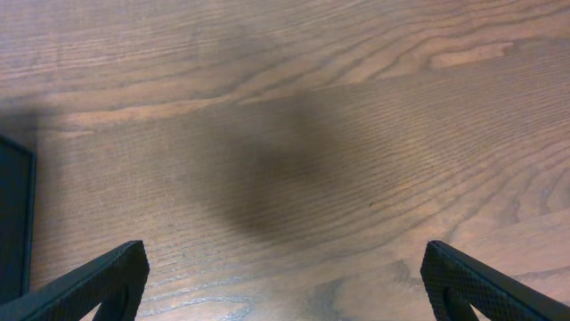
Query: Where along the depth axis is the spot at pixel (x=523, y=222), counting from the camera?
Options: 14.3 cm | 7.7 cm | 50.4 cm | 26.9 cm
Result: 26.9 cm
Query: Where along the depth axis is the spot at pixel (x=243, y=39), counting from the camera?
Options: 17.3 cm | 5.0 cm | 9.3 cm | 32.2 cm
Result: 32.2 cm
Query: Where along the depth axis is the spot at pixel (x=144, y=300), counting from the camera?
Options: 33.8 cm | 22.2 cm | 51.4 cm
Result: 22.2 cm
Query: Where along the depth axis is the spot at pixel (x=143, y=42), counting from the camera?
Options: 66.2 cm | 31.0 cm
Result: 31.0 cm
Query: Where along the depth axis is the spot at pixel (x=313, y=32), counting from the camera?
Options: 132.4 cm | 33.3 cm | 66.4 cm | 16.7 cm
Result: 33.3 cm
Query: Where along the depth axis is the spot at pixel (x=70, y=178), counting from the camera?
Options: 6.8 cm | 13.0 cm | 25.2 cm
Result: 25.2 cm
